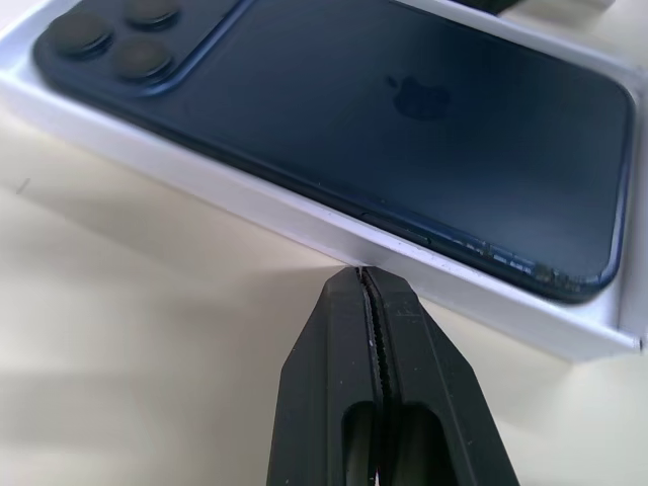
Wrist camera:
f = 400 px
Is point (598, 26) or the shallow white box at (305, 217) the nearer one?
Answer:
the shallow white box at (305, 217)
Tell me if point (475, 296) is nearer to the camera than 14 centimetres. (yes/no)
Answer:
yes
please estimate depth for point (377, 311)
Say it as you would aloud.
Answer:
seven centimetres
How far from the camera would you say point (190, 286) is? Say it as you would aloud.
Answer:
ten centimetres
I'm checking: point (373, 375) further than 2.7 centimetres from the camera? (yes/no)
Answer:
yes
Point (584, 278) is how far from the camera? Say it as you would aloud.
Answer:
nine centimetres
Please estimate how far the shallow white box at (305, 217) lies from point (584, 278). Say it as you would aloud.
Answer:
six centimetres
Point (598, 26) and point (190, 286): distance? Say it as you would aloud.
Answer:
nineteen centimetres
